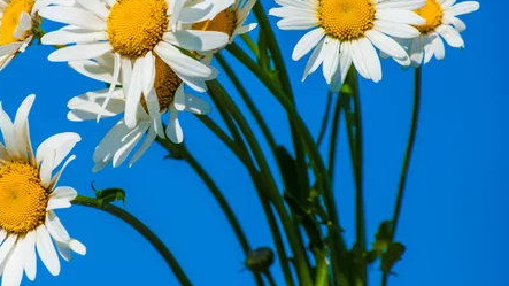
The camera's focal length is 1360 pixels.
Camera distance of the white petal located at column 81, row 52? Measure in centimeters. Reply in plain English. It's 31.8 cm away.
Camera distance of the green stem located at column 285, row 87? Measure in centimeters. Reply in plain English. It's 37.9 cm away.
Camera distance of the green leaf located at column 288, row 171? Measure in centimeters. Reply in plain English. It's 38.1 cm away.
